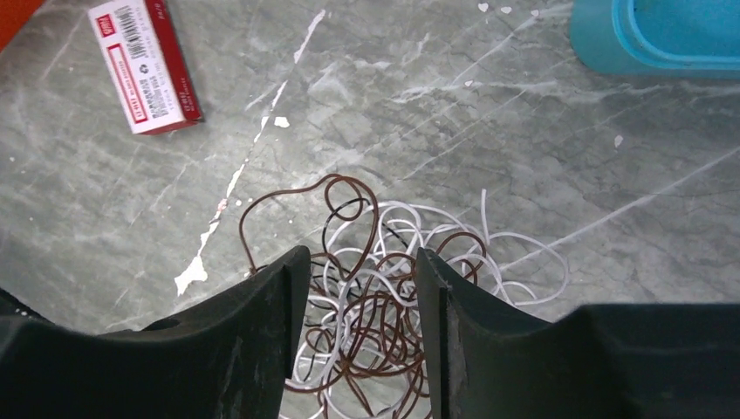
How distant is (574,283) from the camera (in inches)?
8.34

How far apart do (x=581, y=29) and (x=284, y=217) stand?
0.184m

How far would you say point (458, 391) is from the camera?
7.4cm

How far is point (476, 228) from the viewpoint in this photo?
0.214 meters

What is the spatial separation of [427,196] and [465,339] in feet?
0.497

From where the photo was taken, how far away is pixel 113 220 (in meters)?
0.263

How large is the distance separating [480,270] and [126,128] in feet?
0.778

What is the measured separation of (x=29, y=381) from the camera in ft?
0.112

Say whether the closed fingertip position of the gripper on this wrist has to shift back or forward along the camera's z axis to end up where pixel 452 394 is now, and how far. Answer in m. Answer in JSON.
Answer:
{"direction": "back", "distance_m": 0.069}

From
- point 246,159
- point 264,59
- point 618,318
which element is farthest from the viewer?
point 246,159

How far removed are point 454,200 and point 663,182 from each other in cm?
10.4

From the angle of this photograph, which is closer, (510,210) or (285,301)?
(285,301)

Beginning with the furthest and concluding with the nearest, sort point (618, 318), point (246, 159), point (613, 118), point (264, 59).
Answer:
point (246, 159) > point (264, 59) > point (613, 118) > point (618, 318)

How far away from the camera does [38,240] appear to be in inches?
11.15

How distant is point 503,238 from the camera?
21.2cm

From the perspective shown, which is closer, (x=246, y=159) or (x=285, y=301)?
(x=285, y=301)

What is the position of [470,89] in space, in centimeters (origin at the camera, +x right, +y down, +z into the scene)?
(4.8, -6.0, 19.3)

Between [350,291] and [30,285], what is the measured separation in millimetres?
267

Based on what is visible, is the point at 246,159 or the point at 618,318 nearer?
the point at 618,318

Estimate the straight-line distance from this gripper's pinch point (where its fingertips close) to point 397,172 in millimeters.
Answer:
77

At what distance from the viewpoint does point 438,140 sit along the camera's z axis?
20.4 centimetres

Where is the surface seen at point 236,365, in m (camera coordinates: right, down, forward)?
(-0.027, 0.030, 0.072)

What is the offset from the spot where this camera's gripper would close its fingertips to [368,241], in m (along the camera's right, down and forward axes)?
(0.001, 0.002, 0.079)

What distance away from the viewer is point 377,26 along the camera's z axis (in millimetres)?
193

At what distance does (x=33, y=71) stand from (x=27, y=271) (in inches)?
6.22

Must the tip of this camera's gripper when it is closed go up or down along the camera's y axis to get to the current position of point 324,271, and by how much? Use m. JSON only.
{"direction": "down", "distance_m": 0.022}

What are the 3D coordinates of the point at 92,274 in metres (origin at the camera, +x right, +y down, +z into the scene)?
(-0.215, 0.050, 0.282)
